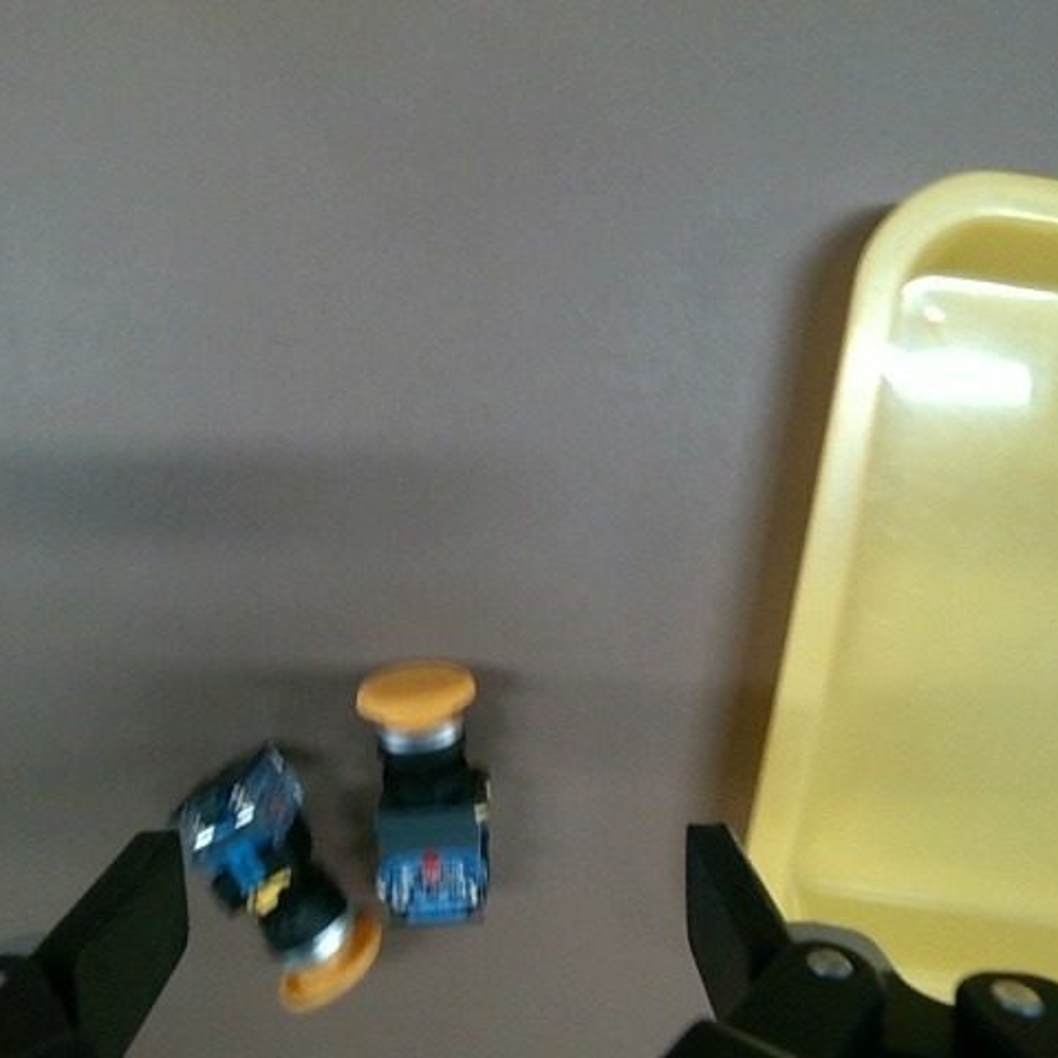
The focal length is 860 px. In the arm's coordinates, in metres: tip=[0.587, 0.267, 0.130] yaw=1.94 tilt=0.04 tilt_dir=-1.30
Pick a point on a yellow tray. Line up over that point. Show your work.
Yellow tray: pixel (1015, 620)
Spot straight below the gripper: (470, 676)
Offset right in the image ≈ 0.185 m
Offset up in the image ≈ 0.014 m
Image right, in the arm's axes = (cos(yaw), sin(yaw)) = (cos(1.94), sin(1.94)) = (-0.361, 0.933)
Image up, in the arm's axes = (-sin(yaw), cos(yaw)) = (-0.933, -0.361)
Move = offset right * image right + offset up * image up = 0.185 * (-0.361, 0.933) + 0.014 * (-0.933, -0.361) = (-0.080, 0.168) m
Goal = tip + move = (0.587, 0.267) + (-0.080, 0.168) = (0.507, 0.435) m
Distance to move = sqrt((-0.080)^2 + 0.168^2) = 0.186 m
Lined up to begin with (within 0.02 m)? 0.186 >= 0.02, so no
